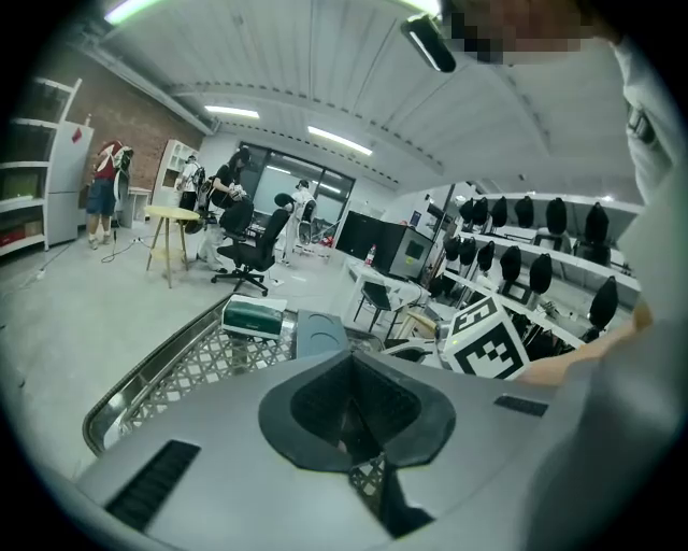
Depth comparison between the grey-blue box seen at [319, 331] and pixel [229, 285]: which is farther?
pixel [229, 285]
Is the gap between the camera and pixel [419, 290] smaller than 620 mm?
No
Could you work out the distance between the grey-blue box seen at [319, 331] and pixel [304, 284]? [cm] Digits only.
208.3
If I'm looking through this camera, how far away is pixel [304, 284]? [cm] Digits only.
243.4
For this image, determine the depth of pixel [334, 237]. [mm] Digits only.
4496
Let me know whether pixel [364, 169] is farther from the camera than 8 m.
No
